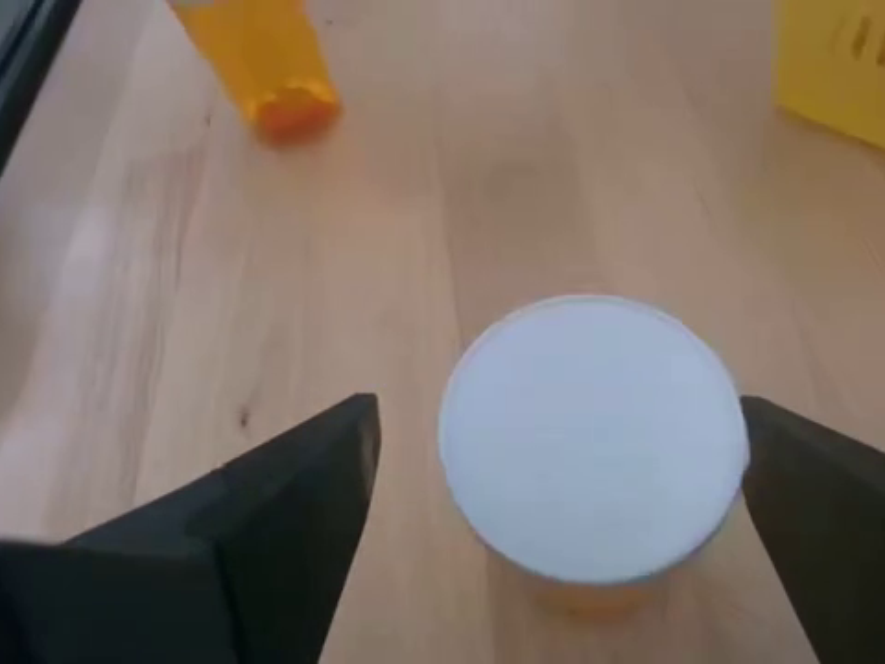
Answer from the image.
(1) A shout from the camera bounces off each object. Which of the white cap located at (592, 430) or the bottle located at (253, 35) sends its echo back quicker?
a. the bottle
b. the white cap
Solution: b.
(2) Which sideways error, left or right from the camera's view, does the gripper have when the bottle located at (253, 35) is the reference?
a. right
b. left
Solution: a.
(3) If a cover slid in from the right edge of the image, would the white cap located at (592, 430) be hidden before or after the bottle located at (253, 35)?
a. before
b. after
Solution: a.
